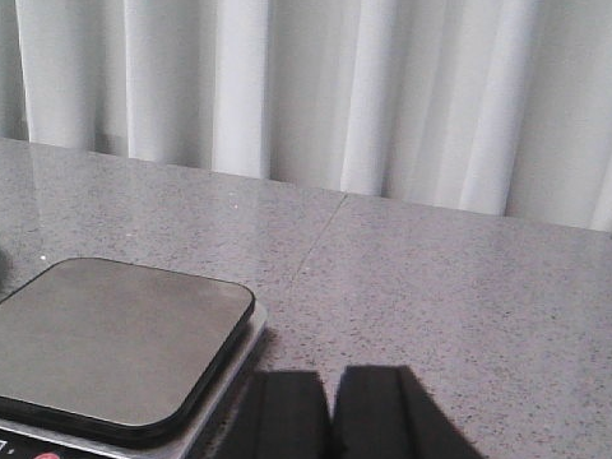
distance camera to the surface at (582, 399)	15.1 in.
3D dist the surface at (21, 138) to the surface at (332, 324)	22.4 in.
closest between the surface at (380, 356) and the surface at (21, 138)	The surface at (380, 356).
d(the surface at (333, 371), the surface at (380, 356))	1.5 in.
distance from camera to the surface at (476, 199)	26.5 in.
